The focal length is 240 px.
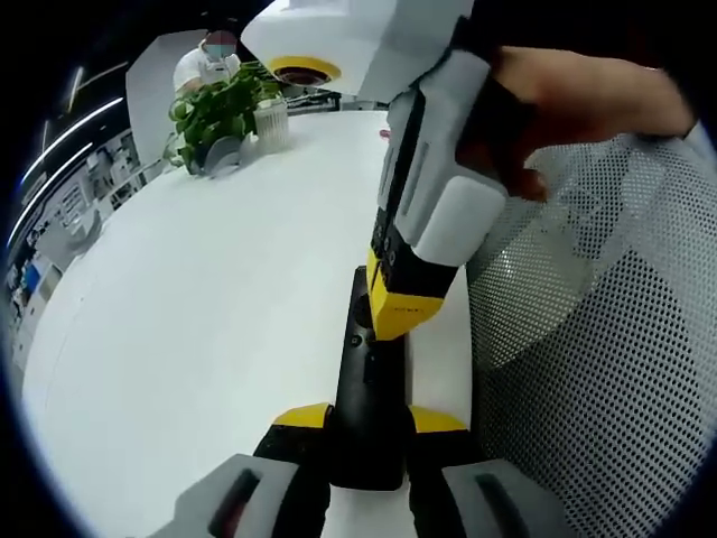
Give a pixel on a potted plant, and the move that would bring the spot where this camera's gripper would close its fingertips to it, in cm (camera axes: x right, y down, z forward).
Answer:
(217, 111), offset (-36.7, -47.1, 24.1)

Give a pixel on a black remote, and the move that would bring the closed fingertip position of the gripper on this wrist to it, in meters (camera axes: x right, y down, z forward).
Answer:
(368, 392), offset (0.002, 0.001, -0.020)

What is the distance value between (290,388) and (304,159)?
444mm

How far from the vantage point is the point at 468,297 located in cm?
18.8

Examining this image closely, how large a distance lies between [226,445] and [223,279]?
0.152 m

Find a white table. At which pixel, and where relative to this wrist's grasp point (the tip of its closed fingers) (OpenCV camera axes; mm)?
(202, 326), offset (-138, -15, 36)

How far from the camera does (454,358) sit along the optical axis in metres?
0.143

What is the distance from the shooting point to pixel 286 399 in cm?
12.6

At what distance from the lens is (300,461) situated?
5.9 centimetres

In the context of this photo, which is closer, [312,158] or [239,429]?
[239,429]

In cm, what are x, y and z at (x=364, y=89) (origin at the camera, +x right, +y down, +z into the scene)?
(-0.2, -8.9, 8.1)

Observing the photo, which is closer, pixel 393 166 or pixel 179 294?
pixel 393 166

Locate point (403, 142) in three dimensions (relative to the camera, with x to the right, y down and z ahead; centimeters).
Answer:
(1.5, -6.4, 9.3)

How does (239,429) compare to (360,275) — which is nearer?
(239,429)

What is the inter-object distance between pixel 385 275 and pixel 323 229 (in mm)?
165

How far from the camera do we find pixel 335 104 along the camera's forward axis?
1.390m

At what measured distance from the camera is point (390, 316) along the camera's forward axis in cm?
10.9

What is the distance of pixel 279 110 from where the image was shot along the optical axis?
415 millimetres

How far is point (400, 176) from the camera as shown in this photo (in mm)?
100
